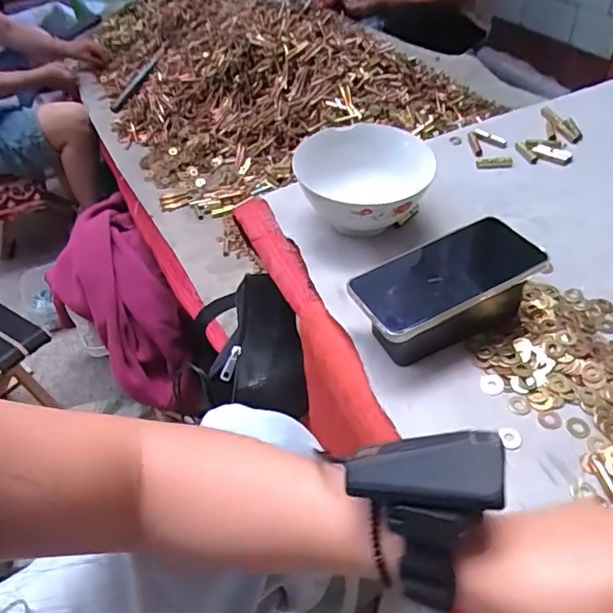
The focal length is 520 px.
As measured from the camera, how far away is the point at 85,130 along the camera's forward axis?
4.075 feet

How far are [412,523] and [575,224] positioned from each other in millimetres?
460

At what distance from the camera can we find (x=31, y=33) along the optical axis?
1.44 meters

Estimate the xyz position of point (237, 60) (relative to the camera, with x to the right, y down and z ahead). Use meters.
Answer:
(-0.140, -0.504, 1.074)

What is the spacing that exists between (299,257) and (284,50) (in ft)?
2.17

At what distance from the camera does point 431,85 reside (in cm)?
119.8

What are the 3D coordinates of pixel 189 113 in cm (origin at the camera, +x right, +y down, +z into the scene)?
(-25.6, -42.1, 114.6)

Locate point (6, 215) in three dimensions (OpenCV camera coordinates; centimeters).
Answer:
(-81.9, -24.7, 143.2)

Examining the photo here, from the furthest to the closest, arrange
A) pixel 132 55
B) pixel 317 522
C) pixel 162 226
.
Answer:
pixel 132 55 → pixel 162 226 → pixel 317 522

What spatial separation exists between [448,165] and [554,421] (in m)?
0.36

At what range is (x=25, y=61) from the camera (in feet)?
5.03

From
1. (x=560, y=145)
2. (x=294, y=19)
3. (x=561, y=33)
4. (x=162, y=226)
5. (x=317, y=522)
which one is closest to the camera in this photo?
(x=317, y=522)

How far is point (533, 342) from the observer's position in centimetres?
44.6

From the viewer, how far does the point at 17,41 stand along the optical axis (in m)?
1.50

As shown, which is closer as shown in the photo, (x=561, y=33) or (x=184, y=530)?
(x=184, y=530)

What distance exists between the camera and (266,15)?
1.06 meters

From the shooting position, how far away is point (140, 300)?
100.5cm

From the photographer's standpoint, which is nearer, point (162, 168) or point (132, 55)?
point (162, 168)

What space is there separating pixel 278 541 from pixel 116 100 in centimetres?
129.0

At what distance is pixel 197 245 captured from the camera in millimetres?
909

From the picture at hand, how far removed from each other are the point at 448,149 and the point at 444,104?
0.54m

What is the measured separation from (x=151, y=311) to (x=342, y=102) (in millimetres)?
522

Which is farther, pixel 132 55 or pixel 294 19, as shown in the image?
pixel 132 55
